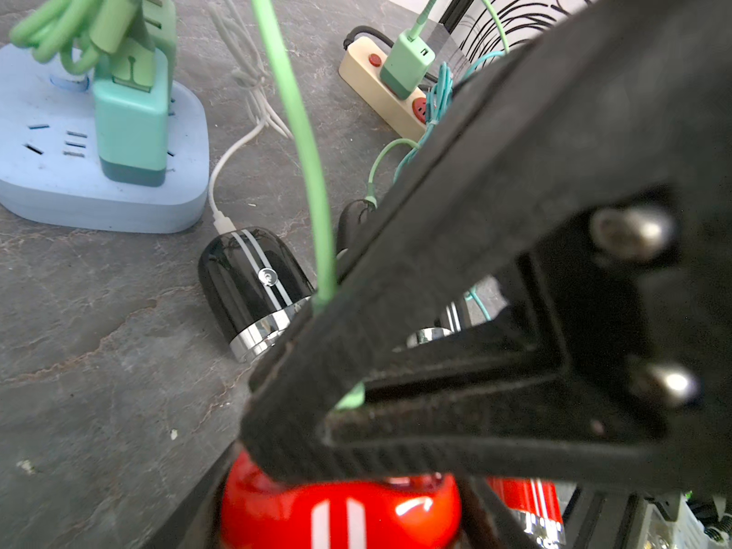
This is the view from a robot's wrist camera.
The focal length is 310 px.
what is distance between the glossy red electric shaver near 335,518 and the black shaver near 253,285
Answer in meters. Number only. 0.120
Give me the range from the camera to the tabletop near 49,356. Answer in meters. Number only. 0.124
How far into the scene is the glossy red electric shaver near 335,518, counting from the camera? Answer in meters. Number only. 0.058
So how far away from us is the black shaver near 253,285 in this picture? Answer in meters. Number only. 0.158
Is the pale-blue plastic socket block near 26,190 nearer than 0.053 m to the camera or not? no
please estimate depth for the blue power strip near 49,161
Answer in meters. Number only. 0.131
Is pixel 88,508 nearer the camera than pixel 188,300, or is it the reverse? pixel 88,508
